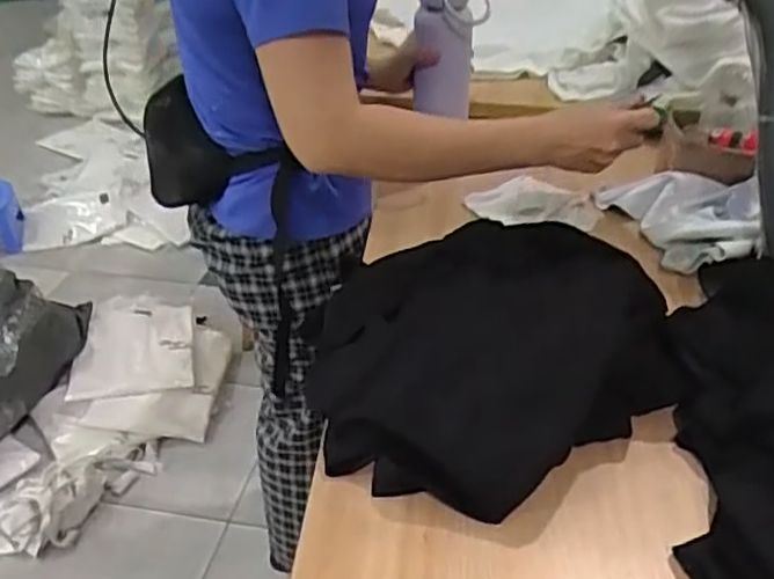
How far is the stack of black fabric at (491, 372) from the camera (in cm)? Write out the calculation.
Edge pixels: (306, 379), (679, 379)
Physical span ≈ 36.0 cm
Span in pixels = 679 − 306 = 373 px
Focal length ≈ 790 px
Depth = focal length × physical span ÷ span in pixels = 790 × 36.0 ÷ 373 = 76.2 cm
